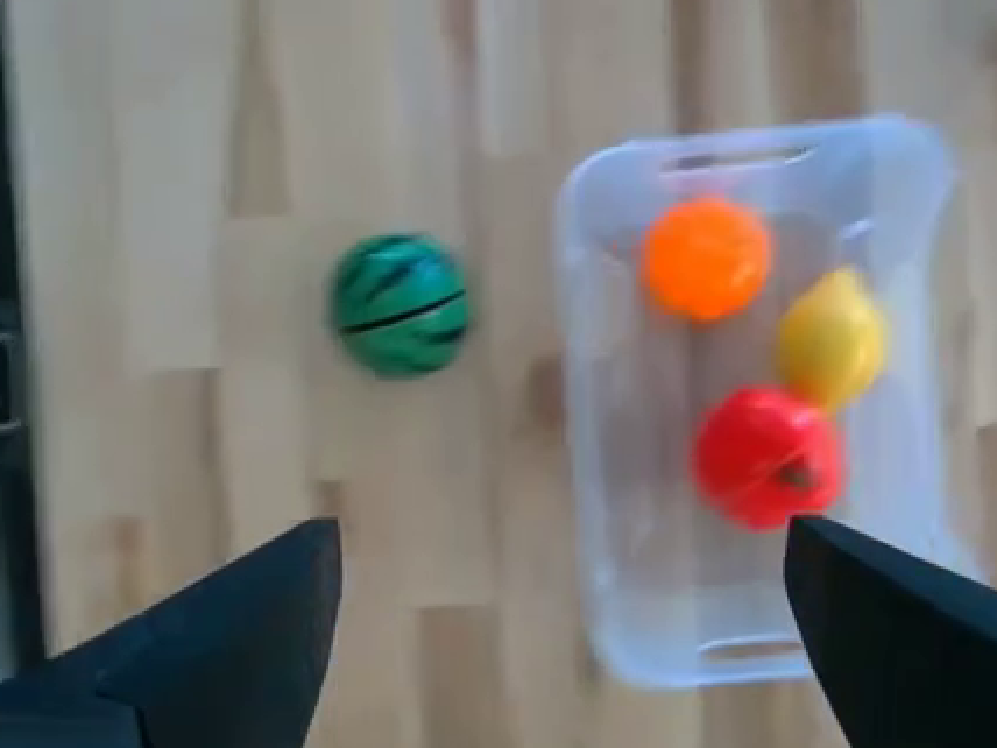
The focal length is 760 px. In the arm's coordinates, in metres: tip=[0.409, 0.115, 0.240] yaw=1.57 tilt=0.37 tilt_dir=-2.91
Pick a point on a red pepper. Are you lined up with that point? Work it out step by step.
Red pepper: at (769, 448)
Going straight down, the gripper lands at: (563, 461)
Offset right in the picture ~ 0.084 m
Offset up in the picture ~ 0.007 m
Picture right, in the arm's axes = (cos(yaw), sin(yaw)) = (cos(1.57), sin(1.57)) = (0.001, 1.000)
Picture up, in the arm's axes = (-sin(yaw), cos(yaw)) = (-1.000, 0.001)
Move = offset right * picture right + offset up * picture up = 0.084 * (0.001, 1.000) + 0.007 * (-1.000, 0.001) = (-0.007, 0.084) m
Goal = tip + move = (0.409, 0.115) + (-0.007, 0.084) = (0.402, 0.199) m
Distance to move = sqrt((-0.007)**2 + 0.084**2) = 0.084 m
Lined up (within 0.02 m)? 0.084 >= 0.02, so no
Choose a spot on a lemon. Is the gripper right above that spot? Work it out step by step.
Lemon: at (830, 332)
Going straight down, the gripper lands at: (563, 461)
Offset right in the picture ~ 0.107 m
Offset up in the picture ~ 0.055 m
Picture right, in the arm's axes = (cos(yaw), sin(yaw)) = (cos(1.57), sin(1.57)) = (0.001, 1.000)
Picture up, in the arm's axes = (-sin(yaw), cos(yaw)) = (-1.000, 0.001)
Move = offset right * picture right + offset up * picture up = 0.107 * (0.001, 1.000) + 0.055 * (-1.000, 0.001) = (-0.055, 0.107) m
Goal = tip + move = (0.409, 0.115) + (-0.055, 0.107) = (0.354, 0.222) m
Distance to move = sqrt((-0.055)**2 + 0.107**2) = 0.120 m
Lined up (within 0.02 m)? 0.120 >= 0.02, so no
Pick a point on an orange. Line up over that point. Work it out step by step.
Orange: at (706, 250)
Going straight down, the gripper lands at: (563, 461)
Offset right in the picture ~ 0.058 m
Offset up in the picture ~ 0.089 m
Picture right, in the arm's axes = (cos(yaw), sin(yaw)) = (cos(1.57), sin(1.57)) = (0.001, 1.000)
Picture up, in the arm's axes = (-sin(yaw), cos(yaw)) = (-1.000, 0.001)
Move = offset right * picture right + offset up * picture up = 0.058 * (0.001, 1.000) + 0.089 * (-1.000, 0.001) = (-0.089, 0.058) m
Goal = tip + move = (0.409, 0.115) + (-0.089, 0.058) = (0.320, 0.173) m
Distance to move = sqrt((-0.089)**2 + 0.058**2) = 0.106 m
Already lined up (within 0.02 m)? 0.106 >= 0.02, so no
